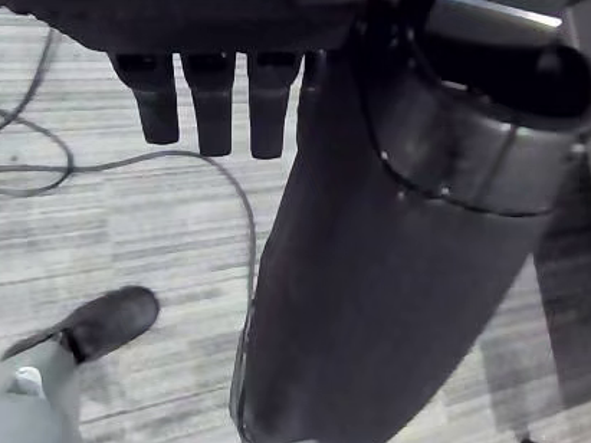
In this image, which is closer: pixel <315, 261> or pixel <509, 371>?
=> pixel <315, 261>
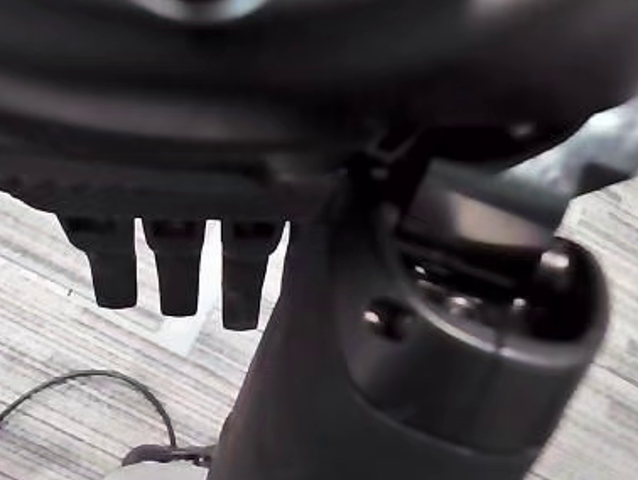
In this image, which is closer: pixel <616, 205> or pixel <596, 398>?
=> pixel <596, 398>
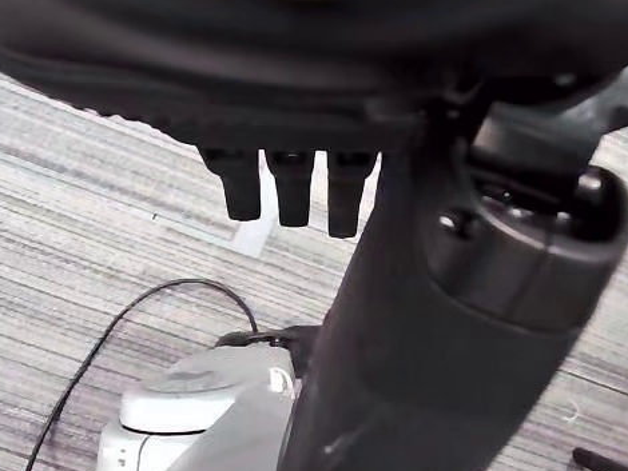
In this image, which is closer: pixel <27, 275> or pixel <410, 452>?
=> pixel <410, 452>
